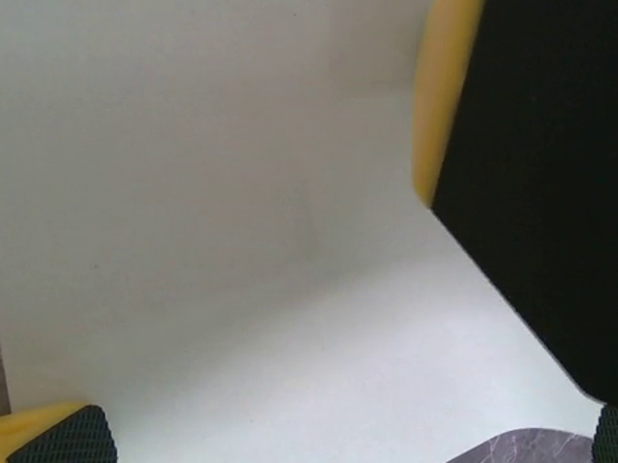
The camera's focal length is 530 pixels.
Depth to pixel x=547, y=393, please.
16.6 cm.
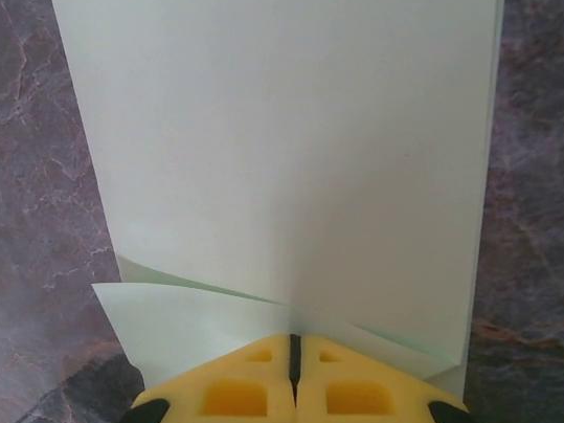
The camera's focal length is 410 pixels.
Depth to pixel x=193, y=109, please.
9.1 cm.
